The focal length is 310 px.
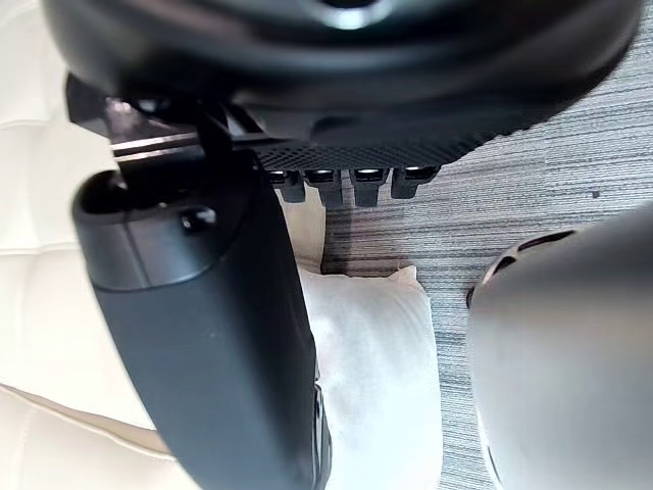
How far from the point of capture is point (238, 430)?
58 millimetres

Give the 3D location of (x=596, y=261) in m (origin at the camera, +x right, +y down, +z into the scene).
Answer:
(0.076, 0.003, 0.088)

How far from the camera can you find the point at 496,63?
43mm

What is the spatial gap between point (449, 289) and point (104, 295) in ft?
1.839

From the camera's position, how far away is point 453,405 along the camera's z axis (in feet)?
1.791

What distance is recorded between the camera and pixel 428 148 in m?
0.066

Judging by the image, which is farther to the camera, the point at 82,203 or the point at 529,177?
the point at 529,177

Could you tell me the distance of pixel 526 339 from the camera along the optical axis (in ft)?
0.279

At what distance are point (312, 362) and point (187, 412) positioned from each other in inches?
1.16

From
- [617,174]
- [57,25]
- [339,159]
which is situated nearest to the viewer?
[57,25]

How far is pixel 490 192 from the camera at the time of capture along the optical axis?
534 millimetres

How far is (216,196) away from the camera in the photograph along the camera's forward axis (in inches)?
1.97

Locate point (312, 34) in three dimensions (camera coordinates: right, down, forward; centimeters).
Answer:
(-0.3, -2.9, 4.0)

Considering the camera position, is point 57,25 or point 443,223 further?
point 443,223

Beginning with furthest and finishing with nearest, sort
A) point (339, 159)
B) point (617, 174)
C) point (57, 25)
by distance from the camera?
point (617, 174) > point (339, 159) > point (57, 25)

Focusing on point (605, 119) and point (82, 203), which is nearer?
point (82, 203)

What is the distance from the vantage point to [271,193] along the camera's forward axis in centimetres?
6.6

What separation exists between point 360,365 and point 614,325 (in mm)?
272

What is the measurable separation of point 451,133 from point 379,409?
13.10 inches

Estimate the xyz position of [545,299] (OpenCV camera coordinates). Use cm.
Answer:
(6.2, 1.5, 9.0)

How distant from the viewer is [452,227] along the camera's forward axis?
0.554 metres

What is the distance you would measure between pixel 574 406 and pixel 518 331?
2.6 centimetres

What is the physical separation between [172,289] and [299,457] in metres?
0.045
